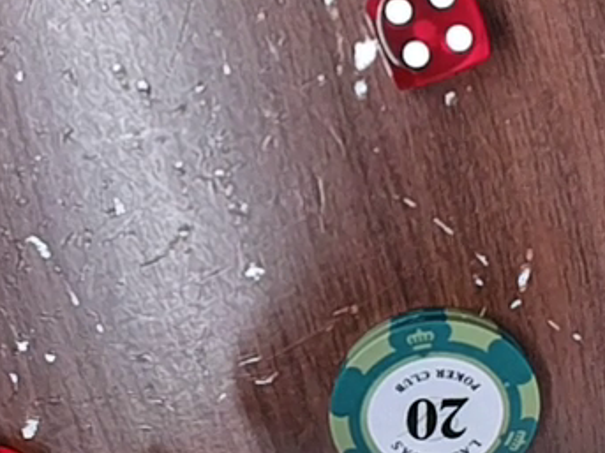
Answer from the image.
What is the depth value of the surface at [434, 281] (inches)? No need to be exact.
4 inches
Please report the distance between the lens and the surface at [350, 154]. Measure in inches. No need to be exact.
4 inches
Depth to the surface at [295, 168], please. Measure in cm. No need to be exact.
11 centimetres
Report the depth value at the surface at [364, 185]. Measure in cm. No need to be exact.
11 centimetres
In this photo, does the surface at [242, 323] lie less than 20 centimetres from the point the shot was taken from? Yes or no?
yes
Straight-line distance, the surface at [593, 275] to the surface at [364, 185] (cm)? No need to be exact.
5 centimetres
